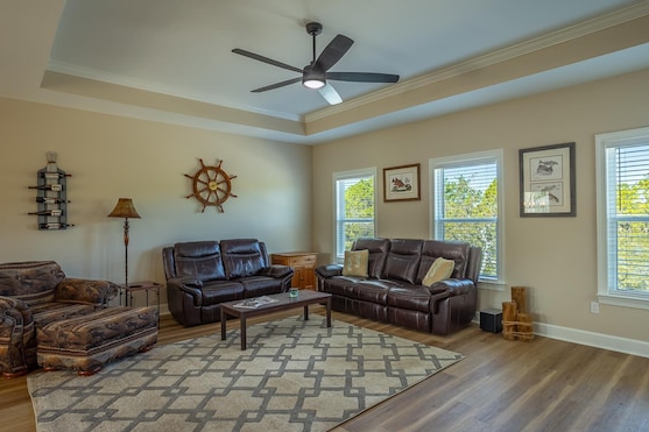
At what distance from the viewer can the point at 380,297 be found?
4663mm

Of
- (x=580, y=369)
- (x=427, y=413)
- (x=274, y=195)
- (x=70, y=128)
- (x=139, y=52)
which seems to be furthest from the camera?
(x=274, y=195)

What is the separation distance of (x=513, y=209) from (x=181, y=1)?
402cm

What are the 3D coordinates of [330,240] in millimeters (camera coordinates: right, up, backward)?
(117, -451, -7013)

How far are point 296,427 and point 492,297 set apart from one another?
10.6 feet

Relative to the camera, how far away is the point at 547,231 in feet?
13.8

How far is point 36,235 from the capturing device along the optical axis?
4.62 m

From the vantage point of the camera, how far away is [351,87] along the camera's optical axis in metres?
5.01

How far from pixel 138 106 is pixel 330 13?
2861mm

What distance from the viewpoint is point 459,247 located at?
474 centimetres

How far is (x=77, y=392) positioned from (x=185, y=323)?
1.72 m

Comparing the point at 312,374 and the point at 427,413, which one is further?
the point at 312,374

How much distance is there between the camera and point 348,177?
6683 mm

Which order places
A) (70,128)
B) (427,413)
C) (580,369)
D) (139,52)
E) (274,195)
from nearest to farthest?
(427,413), (580,369), (139,52), (70,128), (274,195)

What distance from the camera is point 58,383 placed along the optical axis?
3102 millimetres

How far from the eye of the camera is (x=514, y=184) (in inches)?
177

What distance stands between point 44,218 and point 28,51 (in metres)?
2.08

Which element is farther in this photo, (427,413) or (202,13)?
(202,13)

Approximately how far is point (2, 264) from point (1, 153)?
4.22 feet

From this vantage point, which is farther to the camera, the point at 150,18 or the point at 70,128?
the point at 70,128

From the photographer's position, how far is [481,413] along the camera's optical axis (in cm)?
251

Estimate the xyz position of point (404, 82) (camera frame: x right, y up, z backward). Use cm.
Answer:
(102, 169, -478)

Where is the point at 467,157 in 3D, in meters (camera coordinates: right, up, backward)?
(1.90, 0.77, -4.95)
